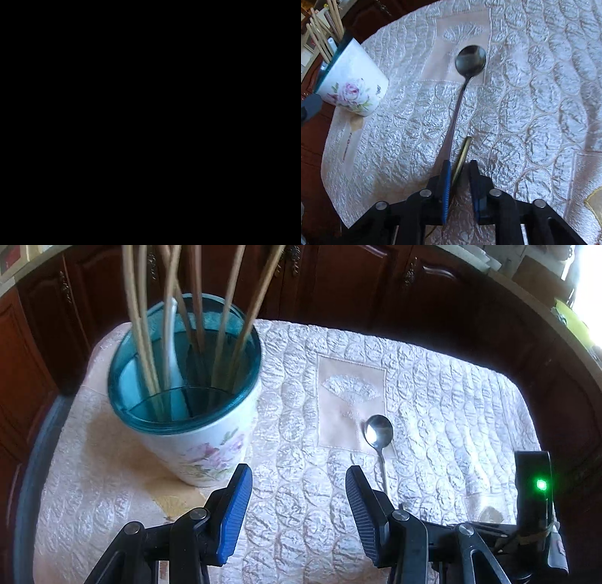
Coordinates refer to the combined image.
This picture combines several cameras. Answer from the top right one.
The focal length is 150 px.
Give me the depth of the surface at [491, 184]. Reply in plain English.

The surface at [491, 184] sits 8.5 cm from the camera.

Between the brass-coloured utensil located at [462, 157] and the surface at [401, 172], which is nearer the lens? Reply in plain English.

Of the brass-coloured utensil located at [462, 157] and the surface at [401, 172], the one nearer the lens is the brass-coloured utensil located at [462, 157].

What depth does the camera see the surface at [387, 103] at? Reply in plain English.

The depth of the surface at [387, 103] is 21.2 cm.

